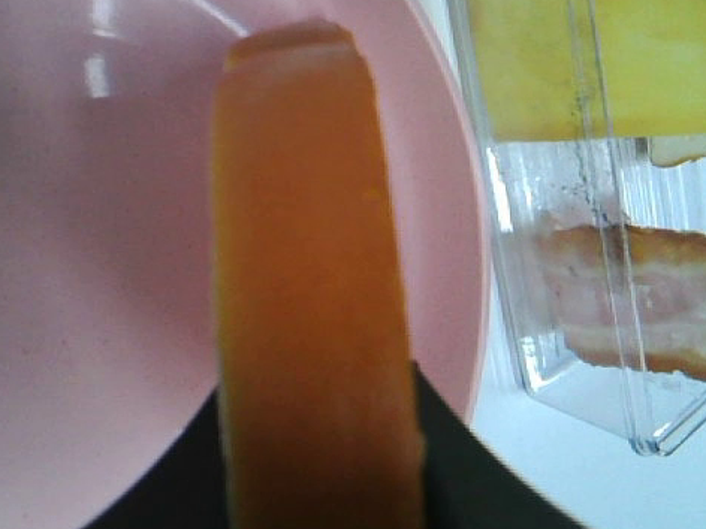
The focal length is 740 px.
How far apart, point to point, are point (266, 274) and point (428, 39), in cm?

12.9

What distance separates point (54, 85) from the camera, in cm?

15.3

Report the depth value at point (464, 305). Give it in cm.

20.5

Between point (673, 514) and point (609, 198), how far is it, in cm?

20.0

